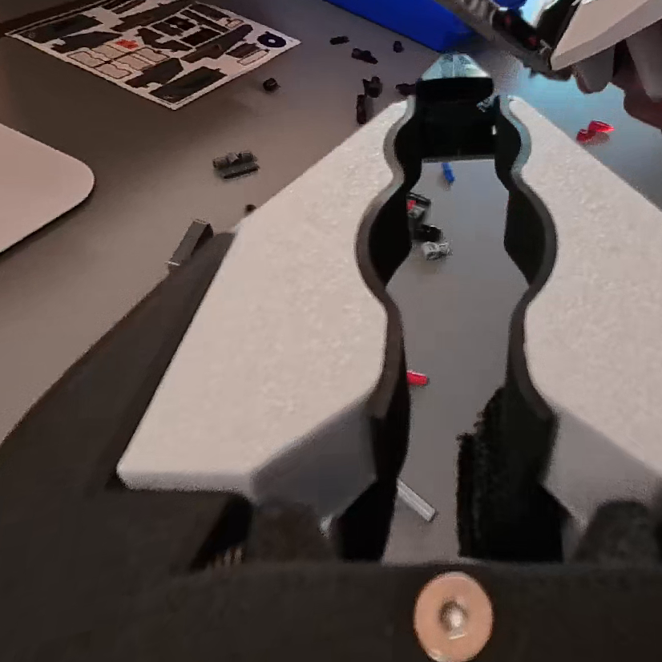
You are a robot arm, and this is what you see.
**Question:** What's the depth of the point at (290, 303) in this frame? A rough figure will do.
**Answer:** I'd say 3 inches.

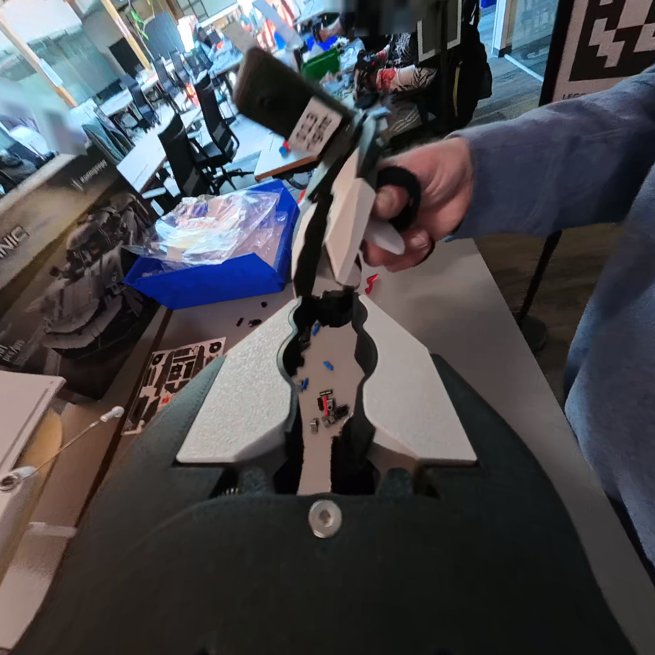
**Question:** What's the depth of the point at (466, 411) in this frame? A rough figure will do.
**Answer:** I'd say 3 inches.

